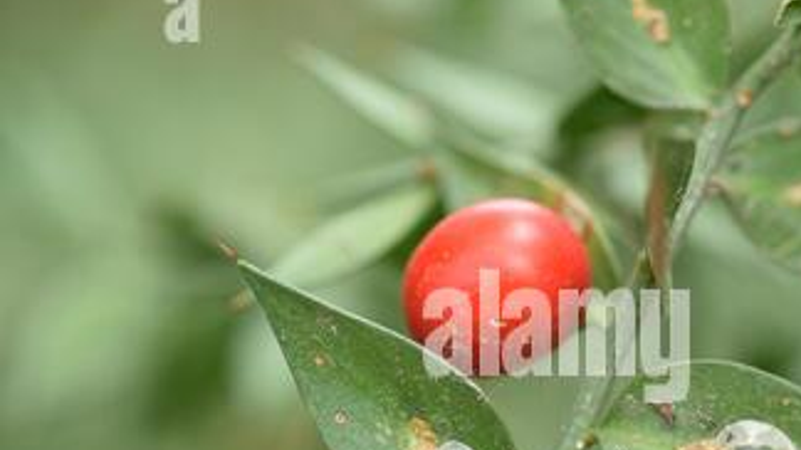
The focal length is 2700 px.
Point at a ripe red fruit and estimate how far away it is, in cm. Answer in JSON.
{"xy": [490, 278], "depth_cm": 16.9}
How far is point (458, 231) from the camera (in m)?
0.17
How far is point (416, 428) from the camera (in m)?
0.16
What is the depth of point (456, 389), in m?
0.16
